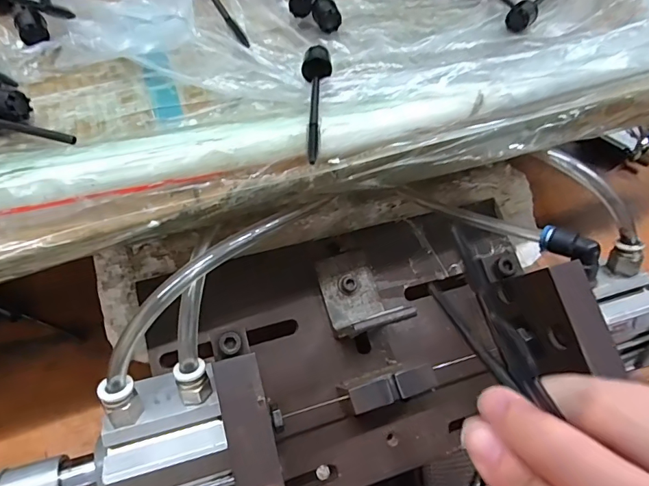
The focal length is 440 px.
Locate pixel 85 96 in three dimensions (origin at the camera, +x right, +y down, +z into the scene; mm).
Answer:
(-123, -76, 218)

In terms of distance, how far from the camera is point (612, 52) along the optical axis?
232mm

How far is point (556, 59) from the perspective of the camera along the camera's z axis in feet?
0.726

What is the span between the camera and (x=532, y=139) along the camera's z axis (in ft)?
0.797

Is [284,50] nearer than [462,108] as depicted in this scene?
No

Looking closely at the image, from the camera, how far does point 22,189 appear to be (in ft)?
0.546

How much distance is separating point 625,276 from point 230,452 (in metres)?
0.232

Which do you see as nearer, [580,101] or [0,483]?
[0,483]

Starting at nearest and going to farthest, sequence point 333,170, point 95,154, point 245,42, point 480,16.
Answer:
point 95,154 < point 333,170 < point 245,42 < point 480,16

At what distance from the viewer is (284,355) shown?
0.858 ft

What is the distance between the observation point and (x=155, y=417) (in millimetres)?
189

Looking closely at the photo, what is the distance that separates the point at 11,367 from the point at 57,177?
18.2cm

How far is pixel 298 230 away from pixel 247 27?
0.427ft

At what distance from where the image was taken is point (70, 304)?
0.292 m

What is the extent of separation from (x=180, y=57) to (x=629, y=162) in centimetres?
42.4

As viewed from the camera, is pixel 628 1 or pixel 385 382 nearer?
pixel 385 382

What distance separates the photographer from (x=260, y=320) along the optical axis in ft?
0.862

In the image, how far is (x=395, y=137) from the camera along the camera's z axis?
212mm

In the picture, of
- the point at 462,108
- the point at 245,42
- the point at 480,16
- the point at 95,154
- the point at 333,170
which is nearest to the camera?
the point at 95,154

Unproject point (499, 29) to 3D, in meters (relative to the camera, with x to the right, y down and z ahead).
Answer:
(0.110, -0.135, 0.282)

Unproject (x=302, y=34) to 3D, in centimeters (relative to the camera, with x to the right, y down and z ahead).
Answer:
(-1.4, -12.6, 26.2)

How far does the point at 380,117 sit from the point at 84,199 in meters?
0.136

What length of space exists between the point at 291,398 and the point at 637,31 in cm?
26.9
